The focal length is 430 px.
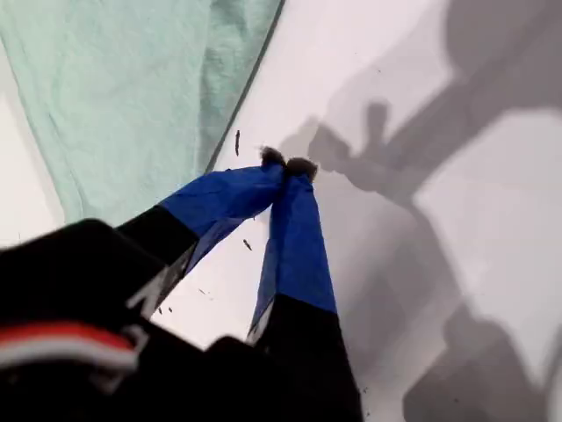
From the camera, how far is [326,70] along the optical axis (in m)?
0.162

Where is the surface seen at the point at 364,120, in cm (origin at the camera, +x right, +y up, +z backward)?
(3.1, 3.3, -15.7)

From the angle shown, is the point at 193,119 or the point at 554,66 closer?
the point at 554,66

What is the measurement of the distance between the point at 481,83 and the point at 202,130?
0.126m

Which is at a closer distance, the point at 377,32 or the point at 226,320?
the point at 377,32

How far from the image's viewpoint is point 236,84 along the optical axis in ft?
0.622

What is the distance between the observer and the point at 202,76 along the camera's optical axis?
0.199 meters

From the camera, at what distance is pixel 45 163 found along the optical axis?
0.346m

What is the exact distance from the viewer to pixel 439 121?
0.463 feet

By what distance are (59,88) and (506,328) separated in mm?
291

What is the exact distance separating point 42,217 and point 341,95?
0.317 metres

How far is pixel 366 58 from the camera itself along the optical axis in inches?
5.95

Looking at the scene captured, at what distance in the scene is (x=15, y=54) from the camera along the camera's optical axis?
1.057 feet

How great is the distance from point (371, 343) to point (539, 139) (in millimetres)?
99

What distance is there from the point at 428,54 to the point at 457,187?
4.4 centimetres

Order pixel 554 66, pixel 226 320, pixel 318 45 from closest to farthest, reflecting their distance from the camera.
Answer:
1. pixel 554 66
2. pixel 318 45
3. pixel 226 320

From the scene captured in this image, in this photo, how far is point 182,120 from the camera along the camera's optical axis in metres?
0.217

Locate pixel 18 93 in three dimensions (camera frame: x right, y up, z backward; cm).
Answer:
(-20.7, 9.4, -34.5)

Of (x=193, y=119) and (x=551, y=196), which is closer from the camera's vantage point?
(x=551, y=196)

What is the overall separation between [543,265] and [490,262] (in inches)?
0.58

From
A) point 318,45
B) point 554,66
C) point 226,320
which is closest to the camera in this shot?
point 554,66

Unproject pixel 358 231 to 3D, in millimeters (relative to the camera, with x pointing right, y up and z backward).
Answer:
(32, -8, -170)

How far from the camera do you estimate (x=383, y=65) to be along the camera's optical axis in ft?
0.485
